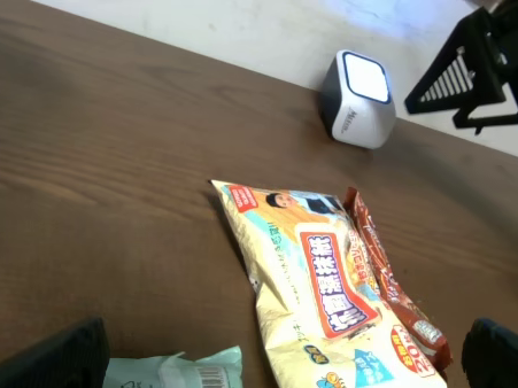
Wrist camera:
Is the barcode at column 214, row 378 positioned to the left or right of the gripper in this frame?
left
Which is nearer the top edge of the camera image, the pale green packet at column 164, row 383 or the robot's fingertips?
the robot's fingertips
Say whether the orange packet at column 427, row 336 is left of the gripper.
no
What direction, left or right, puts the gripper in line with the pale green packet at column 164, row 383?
left
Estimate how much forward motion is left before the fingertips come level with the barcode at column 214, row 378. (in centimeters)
7.2 centimeters
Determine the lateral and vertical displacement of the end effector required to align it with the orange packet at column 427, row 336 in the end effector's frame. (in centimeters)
10.7 centimeters to the right, 13.6 centimeters down
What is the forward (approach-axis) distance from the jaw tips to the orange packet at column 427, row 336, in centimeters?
13.5 centimeters
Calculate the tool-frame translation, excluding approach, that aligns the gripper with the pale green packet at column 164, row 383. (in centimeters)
6.1 centimeters to the left, 9.5 centimeters down
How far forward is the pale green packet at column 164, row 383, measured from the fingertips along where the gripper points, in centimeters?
6.1 centimeters
